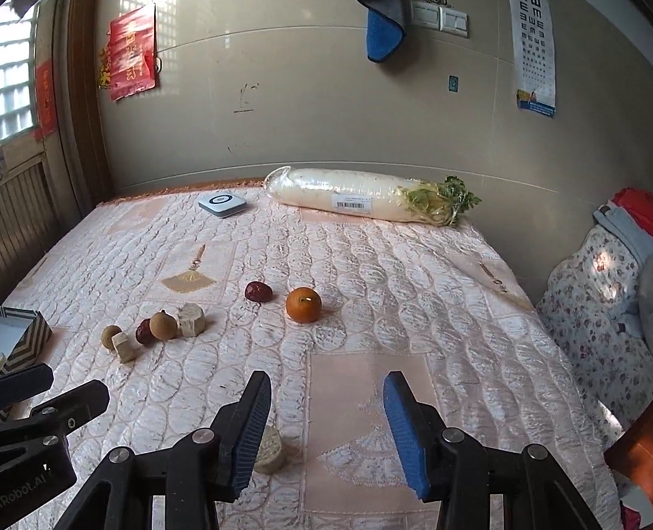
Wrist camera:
<question>What's the depth of the surface at column 457, row 466 in this frame?
[A] 0.11 m
[B] 0.23 m
[C] 0.06 m</question>
<answer>C</answer>
<question>How far do you reckon the surface at column 388, row 514 is from the surface at column 316, row 99?
[A] 1.51 m
[B] 2.81 m
[C] 0.81 m</question>
<answer>C</answer>
<question>Please tell me the depth of the surface at column 219, row 73 as seen from the camera.
[A] 0.41 m
[B] 0.62 m
[C] 0.18 m
[D] 0.27 m</question>
<answer>B</answer>
<question>Tell me how far it is between the surface at column 219, row 73 and the surface at column 242, row 331.
[A] 0.71 m
[B] 1.33 m
[C] 0.38 m</question>
<answer>A</answer>
